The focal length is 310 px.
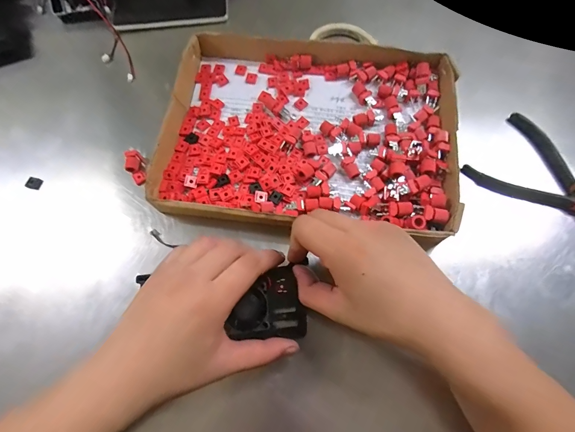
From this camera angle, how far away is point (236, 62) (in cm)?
40.2

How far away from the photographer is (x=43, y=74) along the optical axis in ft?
1.373

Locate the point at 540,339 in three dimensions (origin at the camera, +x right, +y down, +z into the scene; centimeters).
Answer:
(23.3, 11.4, 28.6)

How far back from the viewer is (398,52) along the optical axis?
14.79 inches

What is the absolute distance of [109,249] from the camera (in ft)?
1.491

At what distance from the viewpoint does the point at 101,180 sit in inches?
17.40

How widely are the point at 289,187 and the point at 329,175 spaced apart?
1.83 inches

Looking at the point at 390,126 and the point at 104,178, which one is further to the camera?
the point at 104,178

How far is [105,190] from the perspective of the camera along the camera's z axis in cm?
44.7

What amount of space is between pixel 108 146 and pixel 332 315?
15.36 inches

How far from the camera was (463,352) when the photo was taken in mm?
203

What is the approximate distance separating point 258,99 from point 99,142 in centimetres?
23.1

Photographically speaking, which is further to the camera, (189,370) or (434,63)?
(434,63)

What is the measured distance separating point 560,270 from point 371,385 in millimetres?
229

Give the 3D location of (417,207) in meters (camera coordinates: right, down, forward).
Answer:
(0.130, -0.008, 0.309)

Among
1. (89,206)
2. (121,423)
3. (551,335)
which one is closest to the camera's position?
(121,423)

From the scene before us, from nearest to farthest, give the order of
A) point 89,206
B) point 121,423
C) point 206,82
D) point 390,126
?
point 121,423
point 390,126
point 206,82
point 89,206

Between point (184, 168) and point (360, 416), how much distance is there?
1.093 ft

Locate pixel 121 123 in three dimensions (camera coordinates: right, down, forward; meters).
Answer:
(-0.236, -0.131, 0.440)

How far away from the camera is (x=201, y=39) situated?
386 mm

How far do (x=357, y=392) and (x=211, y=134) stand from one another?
34.0cm

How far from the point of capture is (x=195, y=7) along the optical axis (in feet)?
1.557
